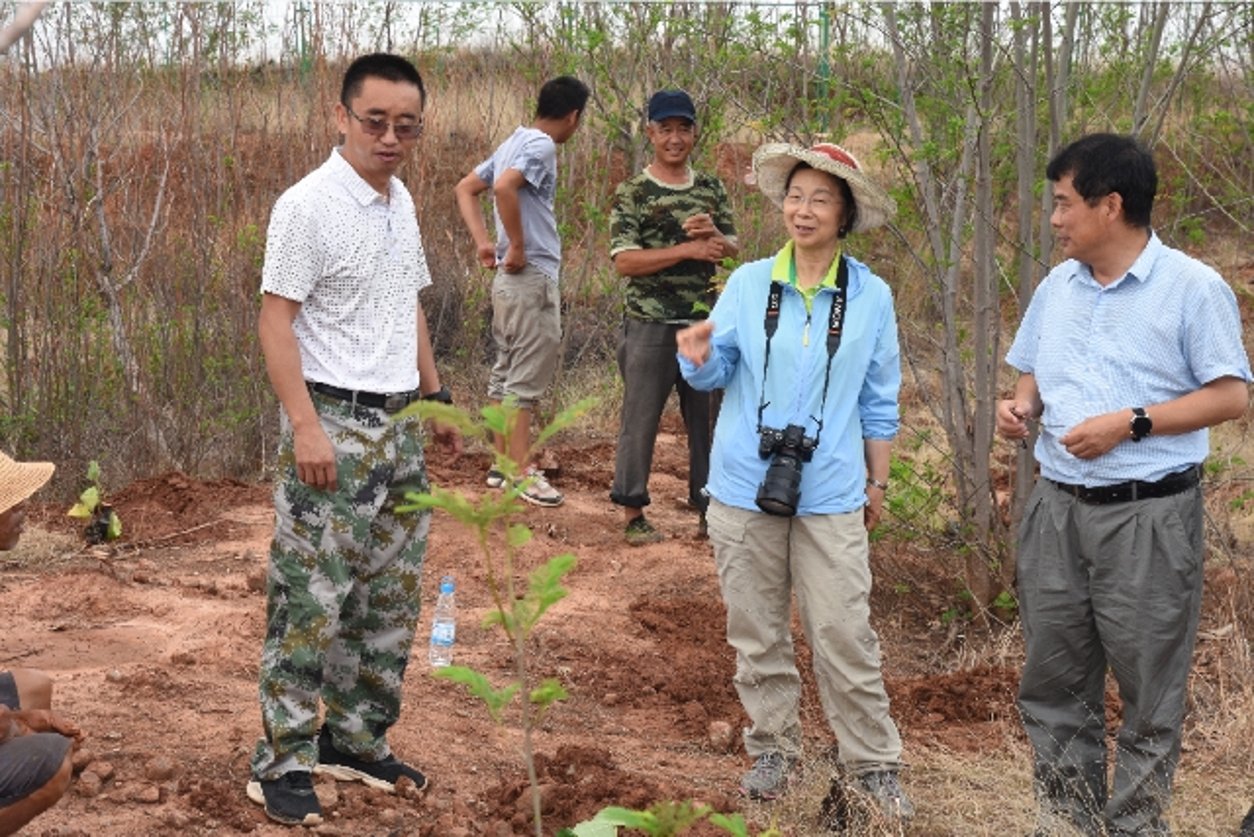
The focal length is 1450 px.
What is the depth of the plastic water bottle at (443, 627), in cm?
555.3
